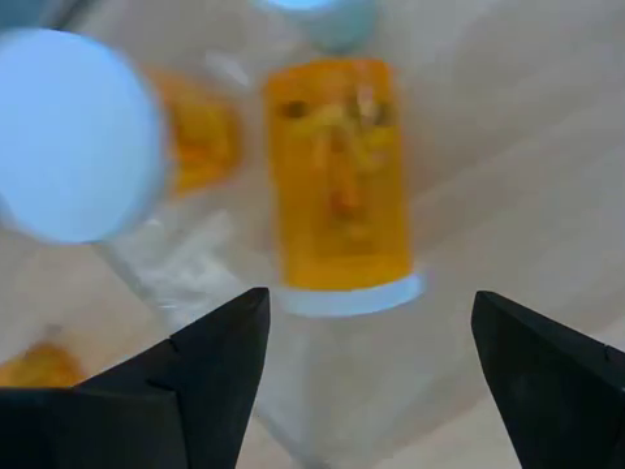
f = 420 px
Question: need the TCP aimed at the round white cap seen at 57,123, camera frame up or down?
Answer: Go up to aim at the round white cap seen at 57,123.

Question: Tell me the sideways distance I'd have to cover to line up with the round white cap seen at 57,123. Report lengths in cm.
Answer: Roughly 6.8 centimeters left for the round white cap seen at 57,123.

